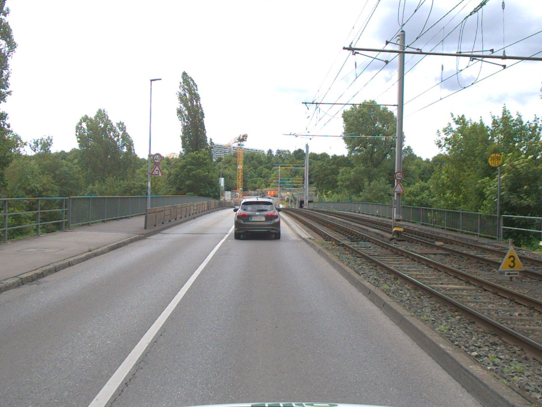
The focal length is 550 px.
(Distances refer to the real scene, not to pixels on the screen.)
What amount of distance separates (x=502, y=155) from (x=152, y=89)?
22.5 m

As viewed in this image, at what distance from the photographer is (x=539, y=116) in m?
25.4

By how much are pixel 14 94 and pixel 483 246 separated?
55.9 feet

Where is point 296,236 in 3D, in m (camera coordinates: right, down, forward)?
(1.05, 1.28, 22.55)

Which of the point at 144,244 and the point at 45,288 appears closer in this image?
the point at 45,288

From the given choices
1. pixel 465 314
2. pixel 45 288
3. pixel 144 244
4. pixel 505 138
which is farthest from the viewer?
pixel 505 138

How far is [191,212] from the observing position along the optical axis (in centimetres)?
3785

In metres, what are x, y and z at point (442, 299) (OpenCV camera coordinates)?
(2.80, 1.50, 8.97)

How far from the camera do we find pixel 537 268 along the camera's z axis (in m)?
14.0

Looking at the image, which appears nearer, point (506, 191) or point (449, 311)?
point (449, 311)

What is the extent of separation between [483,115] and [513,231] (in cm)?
808

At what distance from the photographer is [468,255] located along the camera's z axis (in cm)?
1597

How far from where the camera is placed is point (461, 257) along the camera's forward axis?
51.6 ft

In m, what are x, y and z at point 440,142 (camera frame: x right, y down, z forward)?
(9.04, -3.09, 29.27)

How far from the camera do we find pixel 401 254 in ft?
54.2

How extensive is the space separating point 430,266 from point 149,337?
31.2ft

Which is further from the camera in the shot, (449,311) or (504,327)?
(449,311)

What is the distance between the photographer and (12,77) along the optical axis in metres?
20.4

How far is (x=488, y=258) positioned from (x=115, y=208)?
1851 centimetres

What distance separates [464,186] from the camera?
28.4 m

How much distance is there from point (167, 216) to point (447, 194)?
14493 mm

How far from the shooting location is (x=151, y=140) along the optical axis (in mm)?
35630

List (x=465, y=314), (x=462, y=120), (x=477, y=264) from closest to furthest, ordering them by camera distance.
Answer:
(x=465, y=314), (x=477, y=264), (x=462, y=120)
